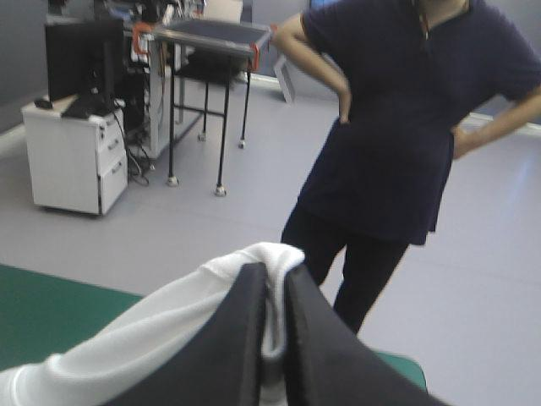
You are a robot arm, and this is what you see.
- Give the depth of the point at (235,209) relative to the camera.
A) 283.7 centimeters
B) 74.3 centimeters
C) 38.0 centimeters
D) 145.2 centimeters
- A
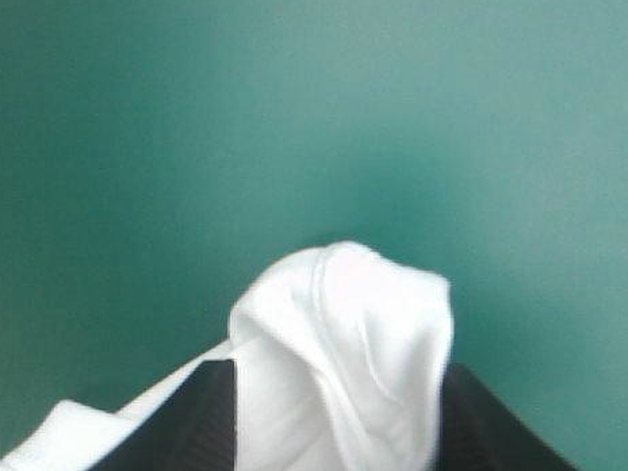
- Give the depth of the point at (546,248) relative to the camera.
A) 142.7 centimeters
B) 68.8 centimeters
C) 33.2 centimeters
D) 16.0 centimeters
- D
